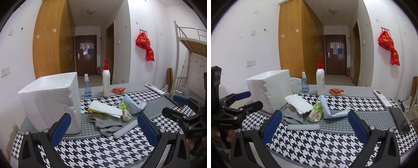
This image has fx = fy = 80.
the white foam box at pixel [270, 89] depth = 275 mm.
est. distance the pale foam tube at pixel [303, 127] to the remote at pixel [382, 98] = 420 mm.
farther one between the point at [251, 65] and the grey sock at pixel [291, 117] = The point at [251, 65].
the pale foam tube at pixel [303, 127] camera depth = 231 mm.
